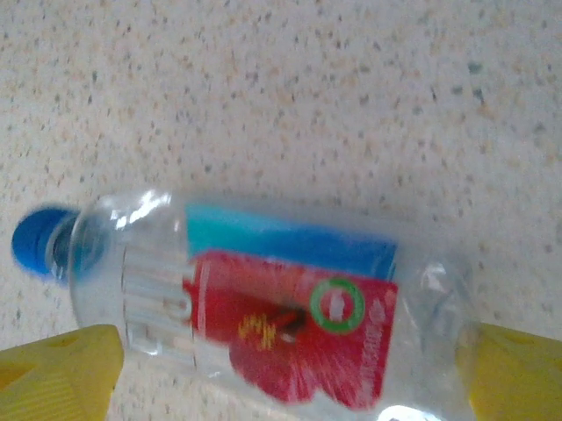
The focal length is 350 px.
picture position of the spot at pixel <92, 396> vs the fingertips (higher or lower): Lower.
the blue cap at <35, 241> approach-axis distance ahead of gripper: 0.04m.
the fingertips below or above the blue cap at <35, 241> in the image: Below.
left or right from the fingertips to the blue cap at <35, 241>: Left.
